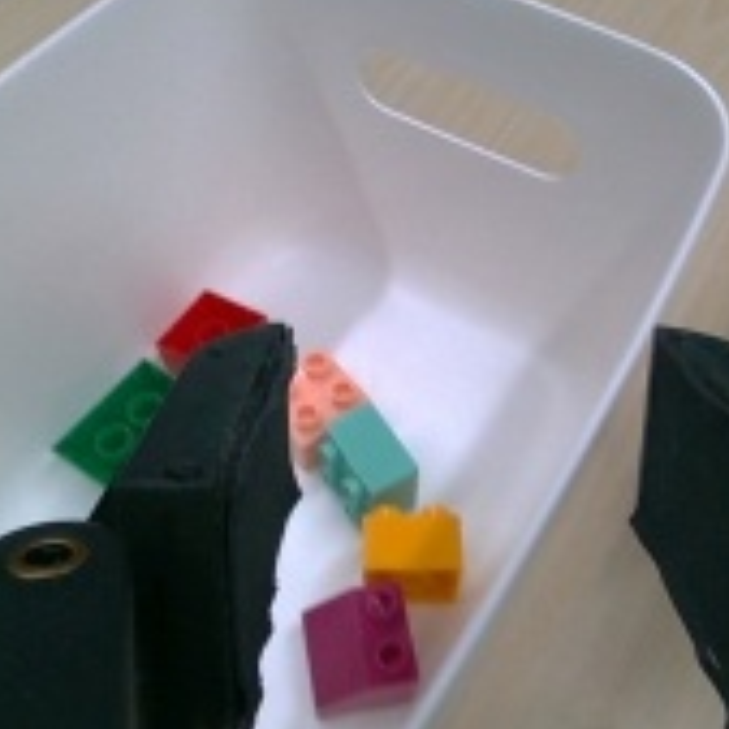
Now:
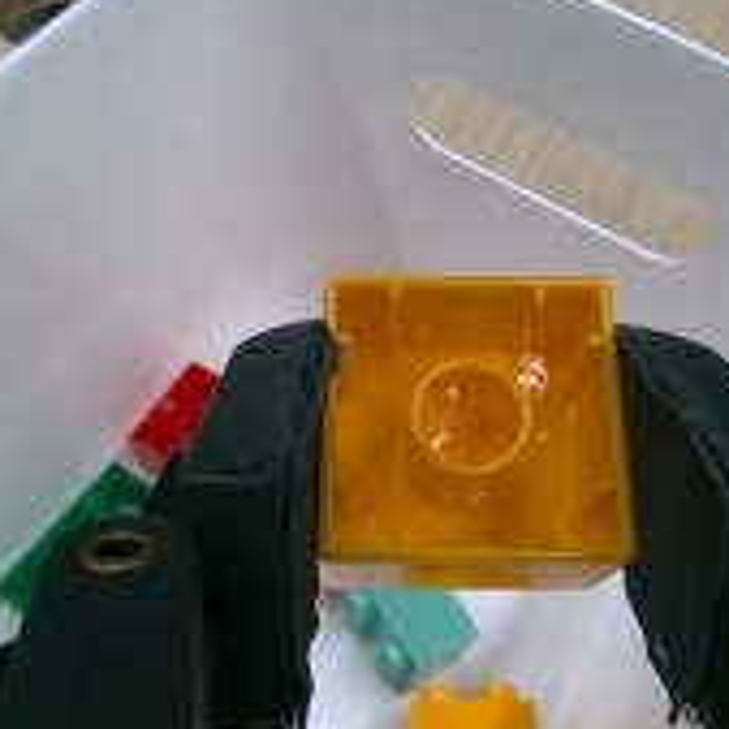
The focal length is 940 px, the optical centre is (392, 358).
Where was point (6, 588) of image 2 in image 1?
[68, 448]
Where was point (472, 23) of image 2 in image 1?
[389, 5]
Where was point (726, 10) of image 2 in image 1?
[664, 18]
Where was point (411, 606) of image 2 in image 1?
[365, 443]
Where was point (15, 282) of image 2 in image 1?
[65, 200]
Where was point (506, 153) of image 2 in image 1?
[470, 137]
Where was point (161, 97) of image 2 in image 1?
[169, 70]
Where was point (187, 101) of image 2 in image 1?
[189, 75]
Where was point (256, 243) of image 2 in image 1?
[254, 197]
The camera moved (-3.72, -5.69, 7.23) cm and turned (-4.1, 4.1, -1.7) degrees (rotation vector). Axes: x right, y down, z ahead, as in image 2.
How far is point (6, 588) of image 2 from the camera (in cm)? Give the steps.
Same point in image 1: (68, 448)
Lens distortion: small
With the camera's turn undone = (68, 448) rotated by (4.1, -4.1, 1.7) degrees = (-9, 371)
Shift in y = 371 - 588 = -217 px
Pixels from centre = 371 - 358 = 13 px
Depth = (focal length × move down - pixels from centre × move ahead) / shift = (940 × (-5.69) - 13 × 7.23) / (-217) = (-5348.6 - 93.99) / (-217) = -5442.59 / (-217) = 25.1 cm
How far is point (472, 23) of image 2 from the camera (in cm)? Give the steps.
Same point in image 1: (389, 5)
Lens distortion: small
With the camera's turn undone = (389, 5) rotated by (4.1, -4.1, 1.7) degrees = (332, -76)
Shift in x = 332 - 472 = -140 px
Pixels from centre = 332 - 392 = -60 px
Depth = (focal length × move right - pixels from centre × move ahead) / shift = (940 × (-3.72) - (-60) × 7.23) / (-140) = (-3496.8 - (-433.8)) / (-140) = -3063 / (-140) = 21.9 cm
